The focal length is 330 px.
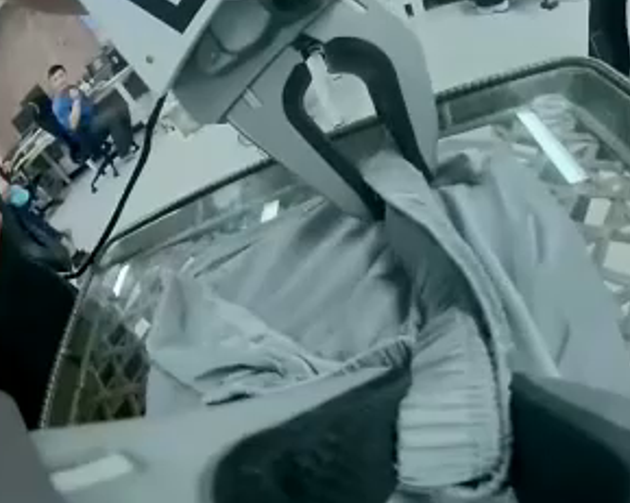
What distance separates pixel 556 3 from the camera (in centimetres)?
162.3

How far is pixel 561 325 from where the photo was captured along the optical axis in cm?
11.1

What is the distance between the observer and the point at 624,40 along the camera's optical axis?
677 mm

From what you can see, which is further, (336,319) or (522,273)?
(336,319)

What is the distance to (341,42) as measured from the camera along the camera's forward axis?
15.4 centimetres

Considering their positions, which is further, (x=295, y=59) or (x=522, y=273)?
(x=295, y=59)

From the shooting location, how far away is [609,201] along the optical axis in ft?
0.422

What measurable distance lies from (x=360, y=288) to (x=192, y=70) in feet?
0.454

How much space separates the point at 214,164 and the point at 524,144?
2.280 meters

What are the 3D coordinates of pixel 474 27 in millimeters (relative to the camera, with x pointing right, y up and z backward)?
(1046, 1692, -1896)

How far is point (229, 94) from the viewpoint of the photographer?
16.3 centimetres

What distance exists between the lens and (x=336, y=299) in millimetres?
177

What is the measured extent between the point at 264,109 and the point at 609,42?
4.521 ft

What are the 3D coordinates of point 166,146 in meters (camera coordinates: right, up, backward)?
(-1.412, 0.906, -3.109)

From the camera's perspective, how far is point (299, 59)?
0.508 ft

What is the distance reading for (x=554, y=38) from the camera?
1384mm

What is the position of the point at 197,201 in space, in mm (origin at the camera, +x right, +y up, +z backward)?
(-131, 52, -383)

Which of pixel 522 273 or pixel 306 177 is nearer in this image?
pixel 522 273

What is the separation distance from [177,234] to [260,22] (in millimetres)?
286

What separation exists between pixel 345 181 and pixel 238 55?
8.4cm

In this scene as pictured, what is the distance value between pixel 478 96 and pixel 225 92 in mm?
221
